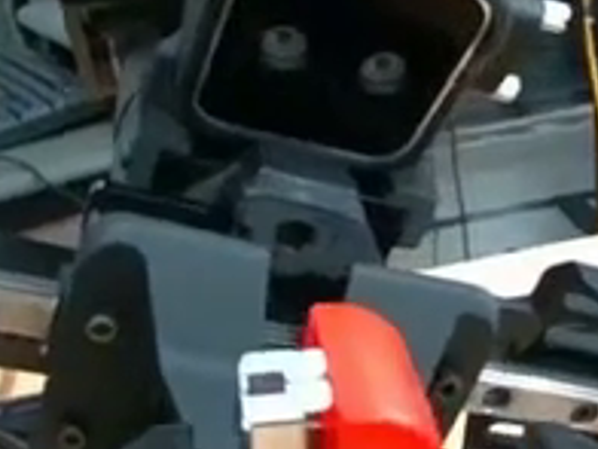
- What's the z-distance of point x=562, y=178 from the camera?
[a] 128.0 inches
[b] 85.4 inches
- a
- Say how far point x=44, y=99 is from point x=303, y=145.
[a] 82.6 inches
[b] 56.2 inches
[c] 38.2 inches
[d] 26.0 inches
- c
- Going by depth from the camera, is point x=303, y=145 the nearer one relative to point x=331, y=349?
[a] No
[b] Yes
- a
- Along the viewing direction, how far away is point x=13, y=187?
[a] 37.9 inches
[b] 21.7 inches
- a
